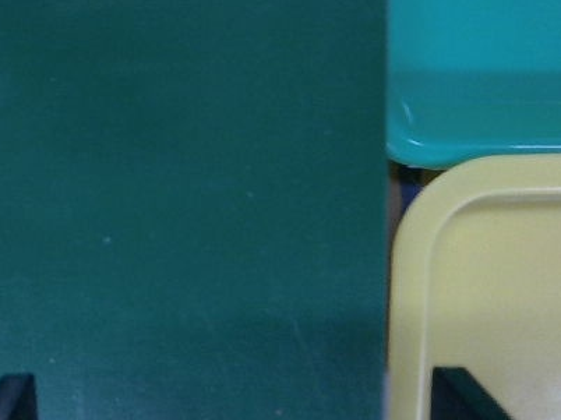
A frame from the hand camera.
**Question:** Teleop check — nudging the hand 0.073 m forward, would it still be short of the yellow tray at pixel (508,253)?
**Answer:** yes

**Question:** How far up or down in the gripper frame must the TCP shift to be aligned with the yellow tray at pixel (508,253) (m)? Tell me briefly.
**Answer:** Looks like 0.007 m up.

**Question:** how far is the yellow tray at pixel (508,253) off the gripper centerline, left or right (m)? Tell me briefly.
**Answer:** About 0.122 m right.

